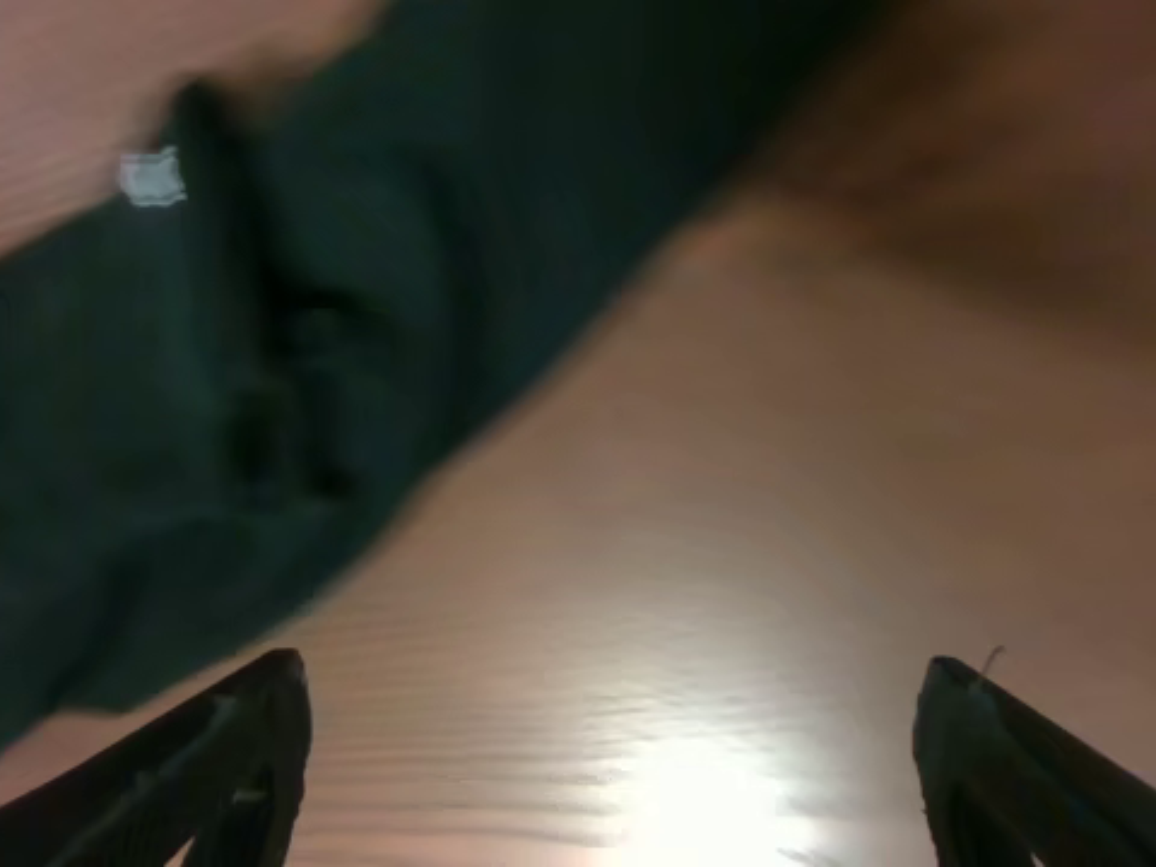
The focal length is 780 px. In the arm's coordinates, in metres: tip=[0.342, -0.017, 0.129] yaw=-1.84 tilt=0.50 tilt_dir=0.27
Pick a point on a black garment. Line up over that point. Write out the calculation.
Black garment: at (157, 413)
Where the gripper would land: (743, 547)
Error right in the picture ≈ -0.208 m
Error up in the picture ≈ 0.038 m
Picture right, in the arm's axes = (cos(yaw), sin(yaw)) = (cos(-1.84), sin(-1.84)) = (-0.266, -0.964)
Picture up, in the arm's axes = (-sin(yaw), cos(yaw)) = (0.964, -0.266)
Move = error right · picture right + error up · picture up = -0.208 · (-0.266, -0.964) + 0.038 · (0.964, -0.266) = (0.092, 0.190) m
New position = tip + move = (0.342, -0.017) + (0.092, 0.190) = (0.434, 0.173) m
Distance to move = √(0.092² + 0.190²) = 0.211 m
Lined up before the move (within 0.02 m)? 0.211 ≥ 0.02, so no
